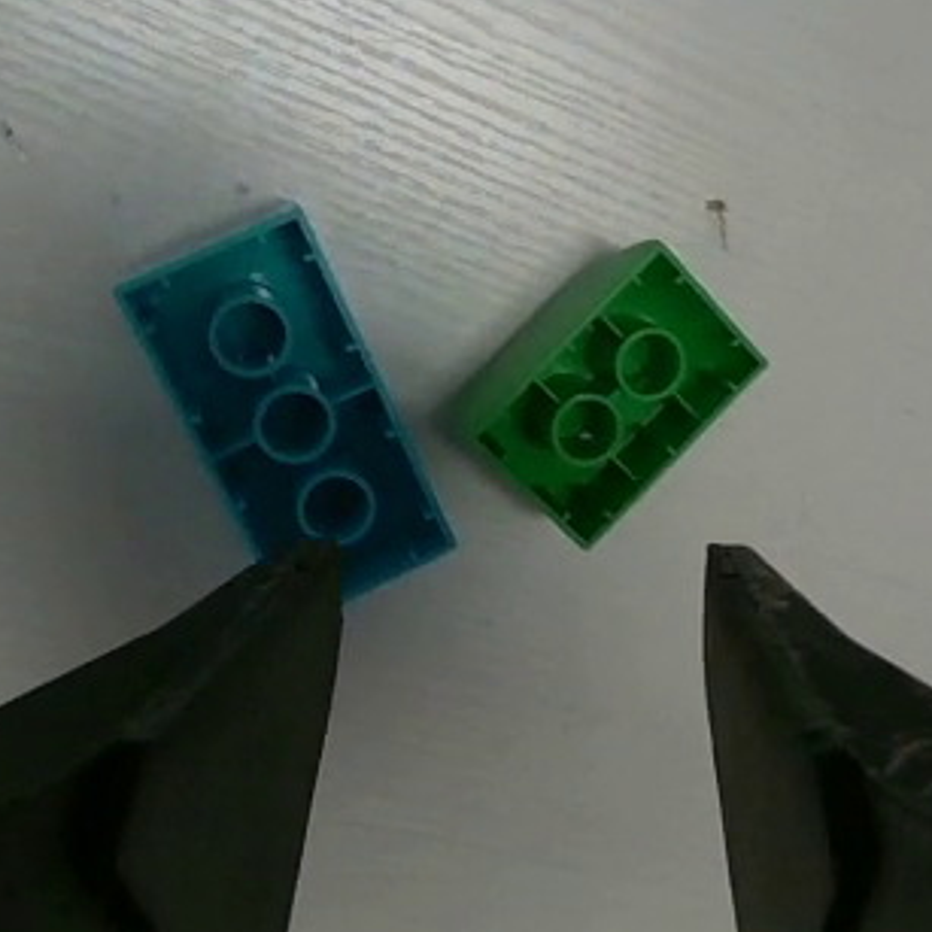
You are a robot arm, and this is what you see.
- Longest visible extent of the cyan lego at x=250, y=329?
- Roughly 6.2 cm at its longest.
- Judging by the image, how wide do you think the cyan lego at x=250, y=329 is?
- Just about 3.1 cm.
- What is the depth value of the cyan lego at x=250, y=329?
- Roughly 19.0 cm from the viewpoint.
